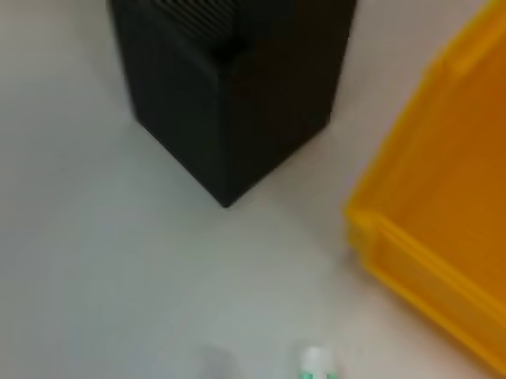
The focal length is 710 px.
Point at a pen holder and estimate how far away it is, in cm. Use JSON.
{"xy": [230, 82], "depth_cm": 26.2}
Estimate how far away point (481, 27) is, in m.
0.25
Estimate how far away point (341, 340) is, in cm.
32.0
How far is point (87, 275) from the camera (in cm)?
33.4
